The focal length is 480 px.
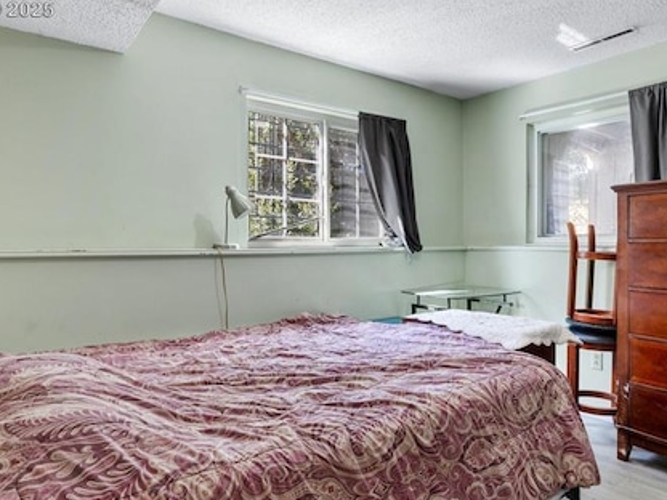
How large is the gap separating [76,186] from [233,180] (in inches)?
32.2

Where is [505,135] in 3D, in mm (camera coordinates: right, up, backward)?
(1413, 936, -3786)

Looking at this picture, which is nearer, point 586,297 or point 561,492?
point 561,492

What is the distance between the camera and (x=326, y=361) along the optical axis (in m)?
1.91

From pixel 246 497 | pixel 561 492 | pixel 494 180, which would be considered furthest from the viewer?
pixel 494 180

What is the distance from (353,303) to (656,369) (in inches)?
72.8

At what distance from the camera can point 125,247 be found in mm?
2558

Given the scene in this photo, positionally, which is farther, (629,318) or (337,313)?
(337,313)

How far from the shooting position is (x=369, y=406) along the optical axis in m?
1.40

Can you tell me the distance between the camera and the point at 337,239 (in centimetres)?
345

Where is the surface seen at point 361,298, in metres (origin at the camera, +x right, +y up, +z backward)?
(0.21, -0.35, -3.40)

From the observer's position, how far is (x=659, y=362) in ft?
7.27

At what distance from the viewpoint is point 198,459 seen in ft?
3.40

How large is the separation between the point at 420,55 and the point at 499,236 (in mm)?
1591

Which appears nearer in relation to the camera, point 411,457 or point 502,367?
point 411,457

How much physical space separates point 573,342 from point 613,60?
2.06 m

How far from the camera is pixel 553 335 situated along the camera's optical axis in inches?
86.1

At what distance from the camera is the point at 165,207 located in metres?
2.69

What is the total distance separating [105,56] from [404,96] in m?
2.13

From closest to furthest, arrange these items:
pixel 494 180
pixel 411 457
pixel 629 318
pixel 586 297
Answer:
pixel 411 457
pixel 629 318
pixel 586 297
pixel 494 180

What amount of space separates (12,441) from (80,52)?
2022mm

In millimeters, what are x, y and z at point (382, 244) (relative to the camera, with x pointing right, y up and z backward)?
(382, 43, -3620)

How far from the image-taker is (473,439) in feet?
4.74
